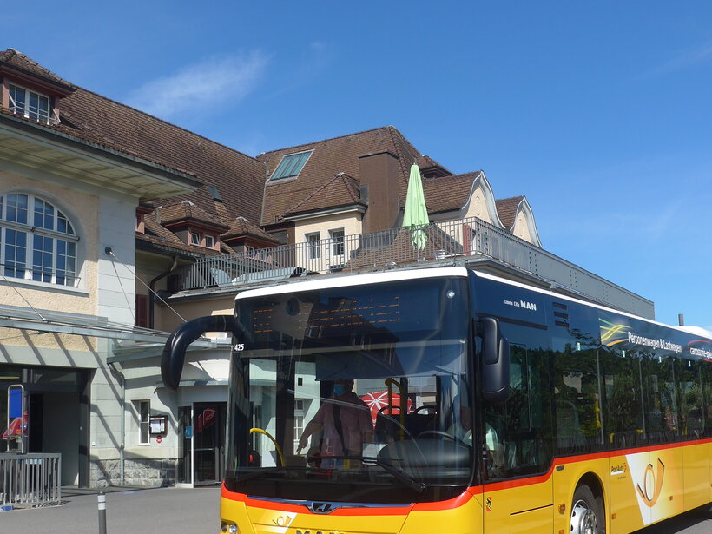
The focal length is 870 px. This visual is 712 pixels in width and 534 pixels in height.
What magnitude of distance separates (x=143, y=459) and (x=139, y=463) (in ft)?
0.47

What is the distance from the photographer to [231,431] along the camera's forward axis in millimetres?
7568

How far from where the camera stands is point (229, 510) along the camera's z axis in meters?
7.43

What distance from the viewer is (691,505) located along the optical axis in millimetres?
11751

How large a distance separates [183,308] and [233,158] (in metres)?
12.3

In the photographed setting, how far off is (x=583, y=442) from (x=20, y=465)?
11.7m

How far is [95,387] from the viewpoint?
70.2 ft

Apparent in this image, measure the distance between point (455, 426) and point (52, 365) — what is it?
16.0m

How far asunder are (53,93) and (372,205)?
14.7m

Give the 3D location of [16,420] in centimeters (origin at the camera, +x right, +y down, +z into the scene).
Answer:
(-736, 334, 1874)

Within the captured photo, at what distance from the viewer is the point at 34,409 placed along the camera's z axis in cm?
2250

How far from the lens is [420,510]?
21.2ft

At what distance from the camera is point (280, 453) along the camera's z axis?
7.26 meters

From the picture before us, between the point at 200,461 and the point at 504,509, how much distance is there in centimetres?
1629

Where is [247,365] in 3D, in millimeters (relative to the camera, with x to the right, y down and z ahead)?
(-964, 876, 7643)

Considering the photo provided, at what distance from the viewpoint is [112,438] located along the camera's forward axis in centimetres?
2163

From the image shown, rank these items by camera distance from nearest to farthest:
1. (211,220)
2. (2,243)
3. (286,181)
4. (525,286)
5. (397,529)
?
1. (397,529)
2. (525,286)
3. (2,243)
4. (211,220)
5. (286,181)

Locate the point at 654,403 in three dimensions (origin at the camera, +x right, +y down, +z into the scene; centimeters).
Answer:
(376, 172, 1083)

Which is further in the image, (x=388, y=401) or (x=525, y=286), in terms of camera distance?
(x=525, y=286)

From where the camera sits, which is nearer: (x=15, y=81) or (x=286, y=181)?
(x=15, y=81)

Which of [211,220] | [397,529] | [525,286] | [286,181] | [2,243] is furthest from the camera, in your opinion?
[286,181]

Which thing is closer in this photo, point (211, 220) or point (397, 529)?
point (397, 529)

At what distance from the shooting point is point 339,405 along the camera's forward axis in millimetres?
7097
